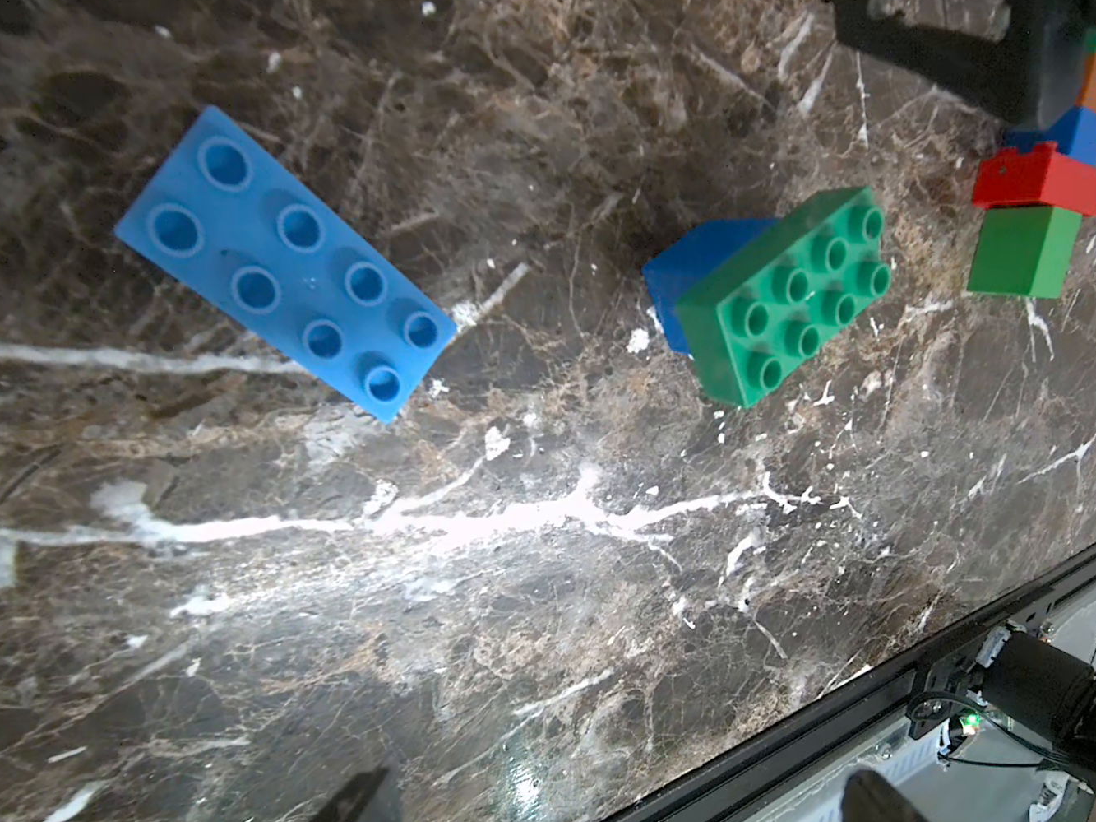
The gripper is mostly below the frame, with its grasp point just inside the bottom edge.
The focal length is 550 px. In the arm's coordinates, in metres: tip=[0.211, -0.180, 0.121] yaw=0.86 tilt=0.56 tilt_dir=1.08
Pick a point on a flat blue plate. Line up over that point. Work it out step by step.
Flat blue plate: pixel (286, 263)
Where the gripper would land: (437, 543)
Error right in the picture ≈ -0.030 m
Error up in the picture ≈ 0.082 m
Picture right, in the arm's axes = (cos(yaw), sin(yaw)) = (cos(0.86), sin(0.86)) = (0.652, 0.758)
Picture up, in the arm's axes = (-sin(yaw), cos(yaw)) = (-0.758, 0.652)
Move = error right × picture right + error up × picture up = -0.030 × (0.652, 0.758) + 0.082 × (-0.758, 0.652) = (-0.082, 0.031) m
Goal = tip + move = (0.211, -0.180) + (-0.082, 0.031) = (0.129, -0.149) m
Distance to move = √((-0.082)² + 0.031²) = 0.088 m
Already lined up (within 0.02 m)? 0.088 ≥ 0.02, so no
